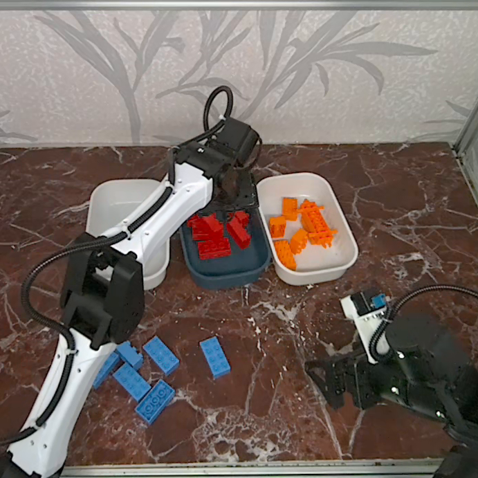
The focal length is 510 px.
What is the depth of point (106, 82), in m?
1.132
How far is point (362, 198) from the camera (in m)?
1.136
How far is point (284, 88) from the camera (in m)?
1.153
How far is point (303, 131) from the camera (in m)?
1.246
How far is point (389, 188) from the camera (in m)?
1.160
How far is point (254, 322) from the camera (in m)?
0.945
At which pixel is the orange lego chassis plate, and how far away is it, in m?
(315, 223), 1.035 m
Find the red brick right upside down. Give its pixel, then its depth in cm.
(210, 248), 102.1 cm
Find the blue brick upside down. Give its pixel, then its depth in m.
(152, 405), 0.835 m
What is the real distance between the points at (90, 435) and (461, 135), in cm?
105.4
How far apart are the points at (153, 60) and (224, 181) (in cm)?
46.0
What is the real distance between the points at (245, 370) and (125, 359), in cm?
21.1
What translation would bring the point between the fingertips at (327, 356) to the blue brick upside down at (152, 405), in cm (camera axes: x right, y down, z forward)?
-26.7, 10.4, 7.7
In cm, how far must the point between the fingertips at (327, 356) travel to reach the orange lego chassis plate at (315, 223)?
33.4
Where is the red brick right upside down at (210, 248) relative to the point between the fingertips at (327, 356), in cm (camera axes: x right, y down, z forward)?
-16.8, -13.1, 26.3
